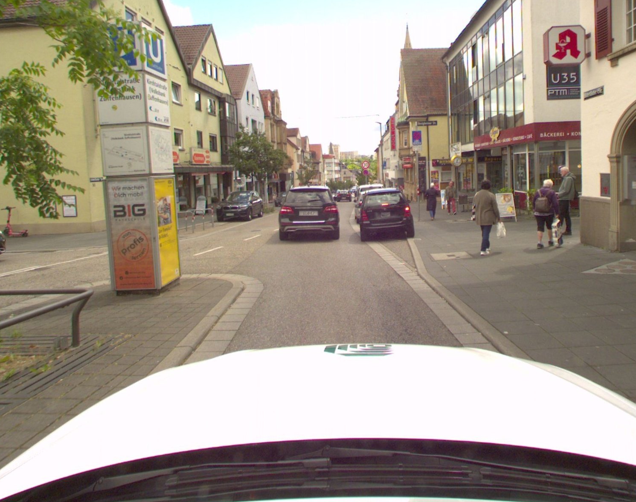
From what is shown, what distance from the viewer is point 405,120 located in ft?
121

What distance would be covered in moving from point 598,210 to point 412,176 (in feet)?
102

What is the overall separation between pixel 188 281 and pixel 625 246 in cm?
807

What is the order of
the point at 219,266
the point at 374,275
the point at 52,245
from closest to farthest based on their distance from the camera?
the point at 374,275 → the point at 219,266 → the point at 52,245

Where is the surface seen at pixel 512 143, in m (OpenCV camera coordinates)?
(8.48, -4.59, 16.86)

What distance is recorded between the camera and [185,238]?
1606cm

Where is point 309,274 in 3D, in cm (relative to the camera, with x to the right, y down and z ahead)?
(-14, 39, 774)

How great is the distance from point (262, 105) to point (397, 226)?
3826cm

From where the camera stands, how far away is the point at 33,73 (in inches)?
202

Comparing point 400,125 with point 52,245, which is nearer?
point 52,245

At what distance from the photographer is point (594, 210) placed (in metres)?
8.29

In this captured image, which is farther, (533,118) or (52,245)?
(533,118)

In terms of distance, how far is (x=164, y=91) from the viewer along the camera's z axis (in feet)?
21.3

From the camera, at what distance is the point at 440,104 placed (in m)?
33.8

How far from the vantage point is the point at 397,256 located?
9608 millimetres

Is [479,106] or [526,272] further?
[479,106]

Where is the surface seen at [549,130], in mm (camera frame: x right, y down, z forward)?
(8832, -4503, 14583)

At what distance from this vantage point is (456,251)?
9.23 m

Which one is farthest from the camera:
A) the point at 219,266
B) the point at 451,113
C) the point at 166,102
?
the point at 451,113

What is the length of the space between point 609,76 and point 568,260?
372 cm

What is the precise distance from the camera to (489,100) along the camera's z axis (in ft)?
70.1

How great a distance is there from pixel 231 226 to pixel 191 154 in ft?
24.9

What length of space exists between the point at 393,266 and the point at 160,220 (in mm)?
4404
